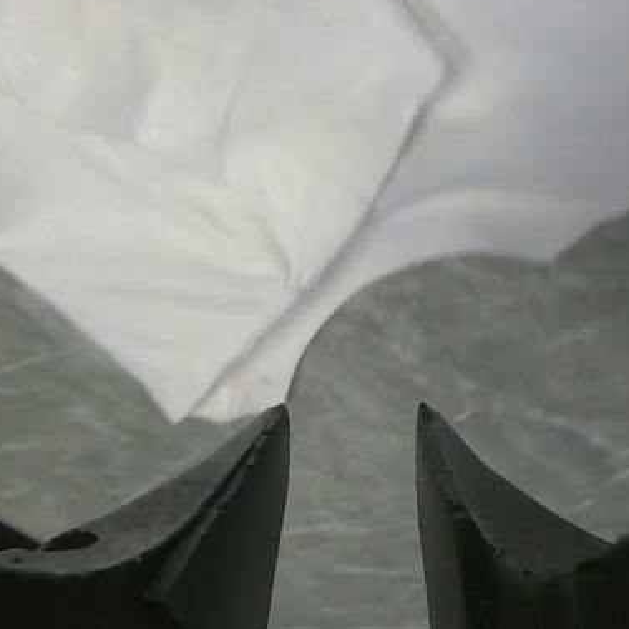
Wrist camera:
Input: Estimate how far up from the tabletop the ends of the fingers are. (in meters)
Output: 0.104 m
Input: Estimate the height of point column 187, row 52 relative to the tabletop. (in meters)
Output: 0.000 m
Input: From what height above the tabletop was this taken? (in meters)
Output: 0.203 m
